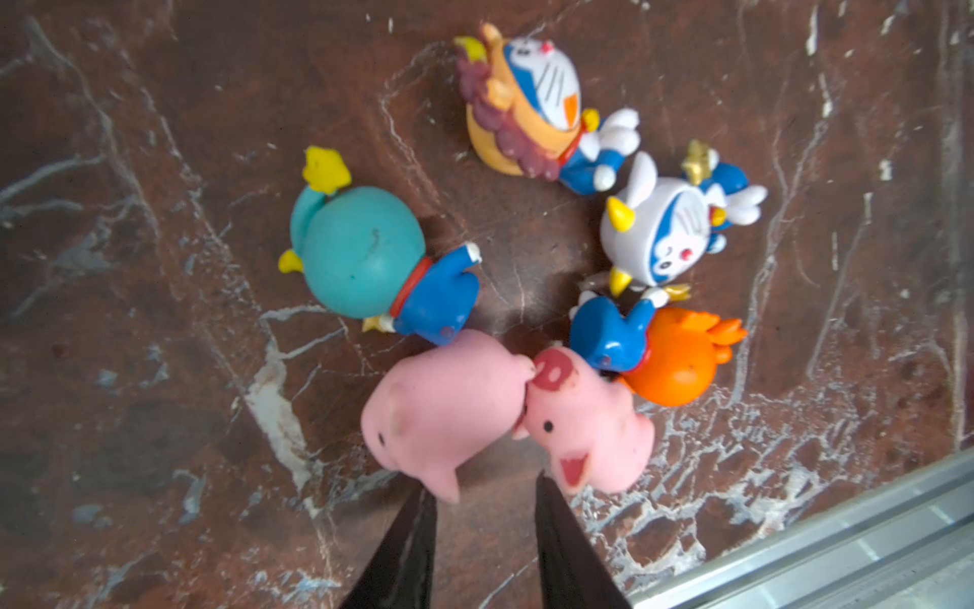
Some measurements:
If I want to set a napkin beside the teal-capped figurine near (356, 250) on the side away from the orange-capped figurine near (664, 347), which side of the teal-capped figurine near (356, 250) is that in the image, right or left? left
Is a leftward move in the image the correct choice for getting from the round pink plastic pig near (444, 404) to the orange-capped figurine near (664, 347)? no
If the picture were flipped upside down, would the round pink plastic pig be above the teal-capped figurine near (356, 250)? yes
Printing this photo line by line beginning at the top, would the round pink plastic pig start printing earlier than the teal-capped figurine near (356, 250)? no
